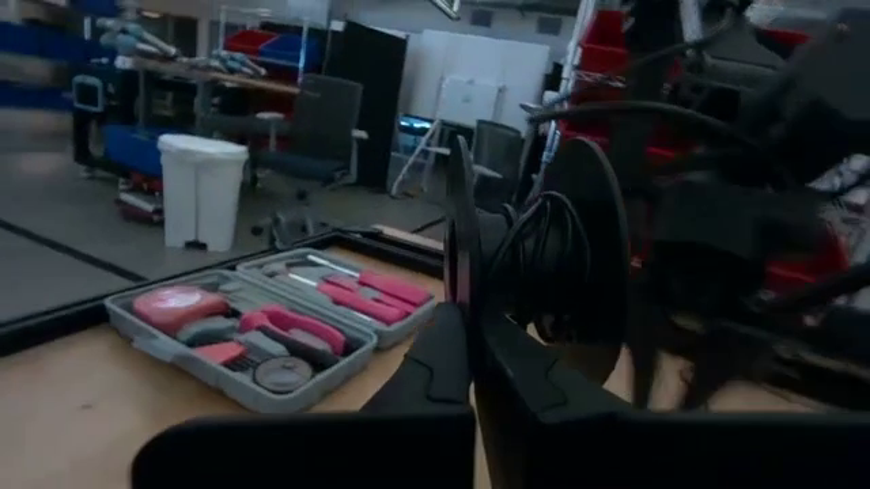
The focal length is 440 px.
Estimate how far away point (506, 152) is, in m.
3.283
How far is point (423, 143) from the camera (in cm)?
429.3
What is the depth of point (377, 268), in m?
0.622
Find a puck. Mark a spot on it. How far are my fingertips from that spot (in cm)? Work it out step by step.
Where the fingertips would meet: at (478, 325), depth ≈ 11.0 cm
Puck: at (282, 374), depth ≈ 32.6 cm
Forward = object depth − fingertip depth = 32.6 − 11.0 = 21.6 cm
Right of the fingertips ≈ -12.6 cm
Down from the fingertips ≈ 7.4 cm
Straight-line distance = √(forward² + right² + down²) = √(21.6² + (-12.6)² + 7.4²) = 26.1 cm
